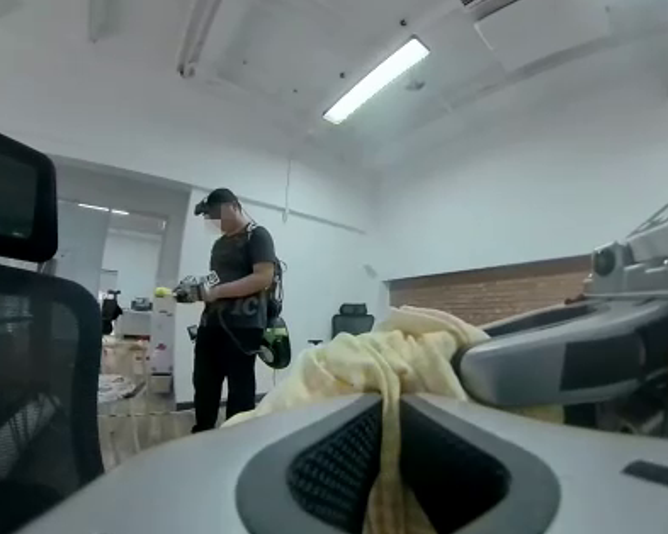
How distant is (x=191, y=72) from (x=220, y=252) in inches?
94.95

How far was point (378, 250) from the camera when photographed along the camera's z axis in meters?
3.834

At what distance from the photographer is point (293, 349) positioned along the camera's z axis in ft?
9.799

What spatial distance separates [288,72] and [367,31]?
1.031 meters

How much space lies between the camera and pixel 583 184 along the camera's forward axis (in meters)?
1.624

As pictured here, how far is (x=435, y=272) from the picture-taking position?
9.773 feet

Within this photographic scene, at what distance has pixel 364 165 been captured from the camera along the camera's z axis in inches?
152.53

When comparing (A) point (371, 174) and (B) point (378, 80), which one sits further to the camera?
(A) point (371, 174)

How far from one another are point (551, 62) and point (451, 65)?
99.4 centimetres

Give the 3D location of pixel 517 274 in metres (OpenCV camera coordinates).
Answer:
(1.877, 0.082, 2.216)

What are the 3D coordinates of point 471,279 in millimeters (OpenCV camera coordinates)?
(1571, 150, 2661)

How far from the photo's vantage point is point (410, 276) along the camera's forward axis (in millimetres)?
3304

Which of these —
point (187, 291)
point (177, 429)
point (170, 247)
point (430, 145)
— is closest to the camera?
point (187, 291)

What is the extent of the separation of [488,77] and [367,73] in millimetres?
1303

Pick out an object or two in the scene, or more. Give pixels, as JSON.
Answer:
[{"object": "garment", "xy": [393, 465]}]

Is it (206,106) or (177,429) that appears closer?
(177,429)

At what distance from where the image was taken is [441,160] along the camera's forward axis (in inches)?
118.20

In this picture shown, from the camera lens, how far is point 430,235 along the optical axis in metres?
3.078
